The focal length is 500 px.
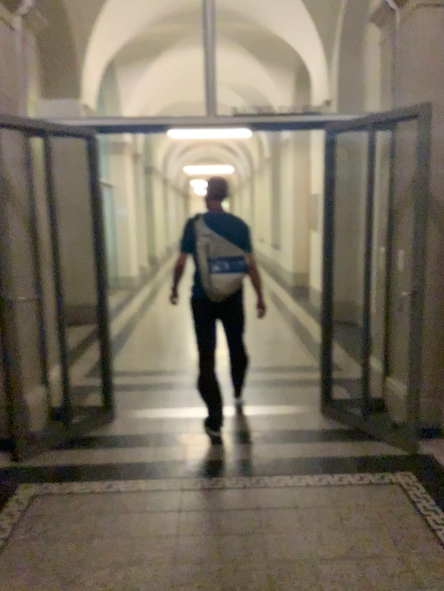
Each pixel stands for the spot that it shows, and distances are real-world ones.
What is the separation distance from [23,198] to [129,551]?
216 cm

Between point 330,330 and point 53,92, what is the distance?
2918mm

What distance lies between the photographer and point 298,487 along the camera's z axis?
2781 millimetres

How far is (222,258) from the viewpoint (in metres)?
3.44

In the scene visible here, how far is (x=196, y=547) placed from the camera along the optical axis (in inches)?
90.8

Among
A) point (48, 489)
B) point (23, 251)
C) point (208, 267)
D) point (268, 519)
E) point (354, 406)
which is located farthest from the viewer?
point (354, 406)

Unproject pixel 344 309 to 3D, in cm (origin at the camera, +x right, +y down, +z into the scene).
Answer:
(92, 15, 375)

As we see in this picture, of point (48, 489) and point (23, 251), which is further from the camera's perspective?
point (23, 251)

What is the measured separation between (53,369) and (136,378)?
0.91m

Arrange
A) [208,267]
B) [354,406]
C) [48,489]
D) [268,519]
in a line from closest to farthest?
[268,519]
[48,489]
[208,267]
[354,406]

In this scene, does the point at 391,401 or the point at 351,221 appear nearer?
the point at 391,401

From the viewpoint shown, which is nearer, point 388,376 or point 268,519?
point 268,519

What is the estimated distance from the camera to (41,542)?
7.77 feet

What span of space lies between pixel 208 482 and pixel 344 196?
216 centimetres

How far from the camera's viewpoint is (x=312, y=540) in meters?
2.34

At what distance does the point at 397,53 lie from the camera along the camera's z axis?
3574 mm

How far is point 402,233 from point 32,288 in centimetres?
260

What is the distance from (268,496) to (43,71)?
3423 millimetres

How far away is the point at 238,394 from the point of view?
3.59 metres

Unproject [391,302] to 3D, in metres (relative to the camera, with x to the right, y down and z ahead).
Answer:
(1.22, 0.10, 3.62)

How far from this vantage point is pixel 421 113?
10.3 ft

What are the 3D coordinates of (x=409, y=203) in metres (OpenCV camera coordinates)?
(1.26, -0.57, 3.35)

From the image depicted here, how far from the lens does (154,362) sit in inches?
197
